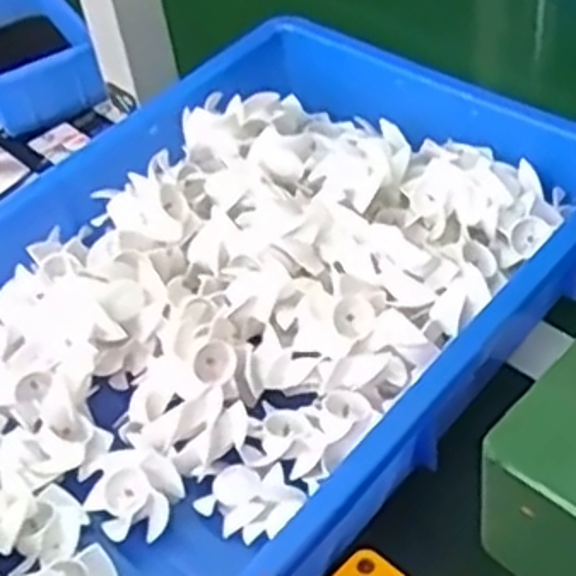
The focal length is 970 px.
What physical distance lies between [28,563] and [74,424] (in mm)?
74

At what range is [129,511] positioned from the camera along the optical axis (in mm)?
490

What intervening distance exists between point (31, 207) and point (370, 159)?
0.651 ft

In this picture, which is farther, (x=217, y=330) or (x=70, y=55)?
(x=70, y=55)

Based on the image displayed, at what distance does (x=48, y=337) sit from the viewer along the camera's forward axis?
53.7 cm

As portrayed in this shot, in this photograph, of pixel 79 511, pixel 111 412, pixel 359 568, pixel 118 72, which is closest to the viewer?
pixel 359 568

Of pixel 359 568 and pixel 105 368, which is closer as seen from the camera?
pixel 359 568

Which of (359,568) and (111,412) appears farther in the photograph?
(111,412)

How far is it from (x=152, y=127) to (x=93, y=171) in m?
0.057

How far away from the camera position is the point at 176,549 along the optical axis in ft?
1.600

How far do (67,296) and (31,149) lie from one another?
0.253 meters

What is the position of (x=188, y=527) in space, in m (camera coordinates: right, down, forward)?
(-0.049, 0.120, 0.492)

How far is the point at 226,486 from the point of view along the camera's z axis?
1.634 feet

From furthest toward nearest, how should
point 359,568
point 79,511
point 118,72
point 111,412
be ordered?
point 118,72 → point 111,412 → point 79,511 → point 359,568

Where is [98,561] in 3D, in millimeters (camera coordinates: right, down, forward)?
(-91, 132, 480)

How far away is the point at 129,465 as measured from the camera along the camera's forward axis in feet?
1.629

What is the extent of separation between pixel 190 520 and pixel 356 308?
13.8 centimetres

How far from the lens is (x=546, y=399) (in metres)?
0.187

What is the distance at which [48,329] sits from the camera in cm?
53.8

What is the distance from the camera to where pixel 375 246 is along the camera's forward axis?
0.548m

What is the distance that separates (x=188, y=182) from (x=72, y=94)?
19.3 cm

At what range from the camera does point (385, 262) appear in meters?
0.531

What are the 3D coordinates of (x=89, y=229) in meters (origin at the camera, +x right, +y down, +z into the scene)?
(-0.118, -0.035, 0.602)
